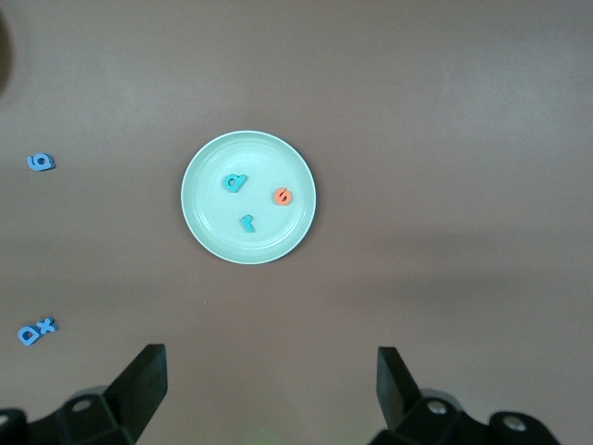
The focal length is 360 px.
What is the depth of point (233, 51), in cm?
51.1
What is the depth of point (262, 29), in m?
0.506
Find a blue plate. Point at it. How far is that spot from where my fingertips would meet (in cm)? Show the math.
Where the fingertips would meet: at (275, 354), depth ≈ 16.4 cm
Blue plate: at (235, 217), depth ≈ 55.2 cm
Forward = object depth − fingertip depth = 55.2 − 16.4 = 38.8 cm
Right of the fingertips ≈ -8.6 cm
Down from the fingertips ≈ -7.0 cm
Total distance = √(forward² + right² + down²) = √(38.8² + (-8.6)² + (-7.0)²) = 40.4 cm
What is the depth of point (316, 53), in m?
0.513
